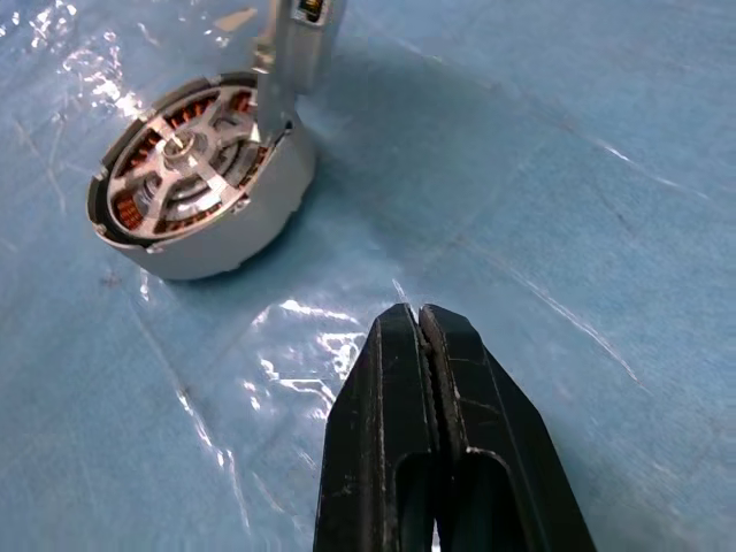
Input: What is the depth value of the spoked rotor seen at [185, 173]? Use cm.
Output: 17.7 centimeters
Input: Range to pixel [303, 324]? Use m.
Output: 0.167 meters
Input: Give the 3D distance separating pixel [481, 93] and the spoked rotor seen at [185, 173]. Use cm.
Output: 12.5 centimeters
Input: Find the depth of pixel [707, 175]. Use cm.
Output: 14.7 centimeters
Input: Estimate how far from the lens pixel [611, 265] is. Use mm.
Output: 141 millimeters
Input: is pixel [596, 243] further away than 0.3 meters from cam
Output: No
